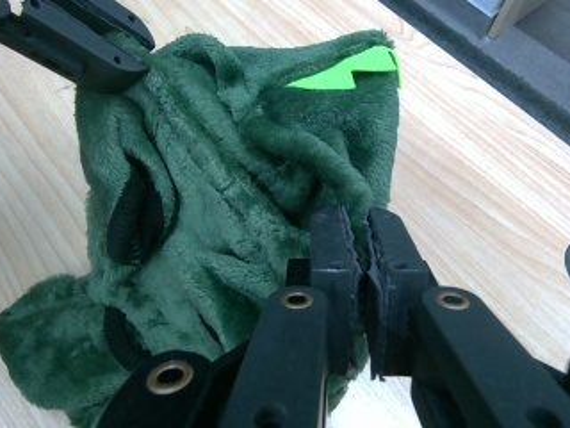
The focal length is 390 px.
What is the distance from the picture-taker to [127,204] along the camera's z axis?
146mm

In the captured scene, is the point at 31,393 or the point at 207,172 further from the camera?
the point at 31,393

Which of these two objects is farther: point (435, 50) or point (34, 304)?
point (435, 50)

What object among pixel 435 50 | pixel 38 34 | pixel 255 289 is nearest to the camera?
pixel 255 289

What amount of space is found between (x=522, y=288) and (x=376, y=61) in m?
0.211

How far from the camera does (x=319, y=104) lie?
0.124 metres

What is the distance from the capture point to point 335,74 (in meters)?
0.126

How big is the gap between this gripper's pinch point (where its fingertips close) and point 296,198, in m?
0.022

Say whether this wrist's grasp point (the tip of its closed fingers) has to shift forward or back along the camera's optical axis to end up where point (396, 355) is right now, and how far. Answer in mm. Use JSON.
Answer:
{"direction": "back", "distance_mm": 32}

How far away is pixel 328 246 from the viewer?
8.6 cm

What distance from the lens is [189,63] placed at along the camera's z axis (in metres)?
0.154

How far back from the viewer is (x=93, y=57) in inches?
5.54

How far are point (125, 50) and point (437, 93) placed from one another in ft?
0.901

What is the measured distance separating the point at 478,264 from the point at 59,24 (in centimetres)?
26.7

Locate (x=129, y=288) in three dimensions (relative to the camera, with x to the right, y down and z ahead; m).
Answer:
(-0.066, 0.032, 0.171)

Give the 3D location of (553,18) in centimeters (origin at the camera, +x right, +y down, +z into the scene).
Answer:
(86.8, -63.2, 117.0)

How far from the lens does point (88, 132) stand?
14.7cm

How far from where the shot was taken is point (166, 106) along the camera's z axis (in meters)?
0.139

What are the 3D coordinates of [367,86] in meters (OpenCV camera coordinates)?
(0.028, -0.043, 0.129)

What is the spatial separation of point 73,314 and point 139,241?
0.083 m

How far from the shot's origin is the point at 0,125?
0.313 metres

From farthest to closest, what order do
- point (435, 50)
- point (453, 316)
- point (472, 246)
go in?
point (435, 50) > point (472, 246) > point (453, 316)

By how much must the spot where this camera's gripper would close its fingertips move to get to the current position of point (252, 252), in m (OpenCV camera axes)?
(-0.029, 0.003, 0.006)

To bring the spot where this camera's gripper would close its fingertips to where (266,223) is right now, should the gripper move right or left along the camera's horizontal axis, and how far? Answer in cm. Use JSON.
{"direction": "left", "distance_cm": 2.4}

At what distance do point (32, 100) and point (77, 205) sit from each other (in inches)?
4.32

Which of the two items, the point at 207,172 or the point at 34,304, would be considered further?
the point at 34,304

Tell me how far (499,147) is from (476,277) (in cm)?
12.2
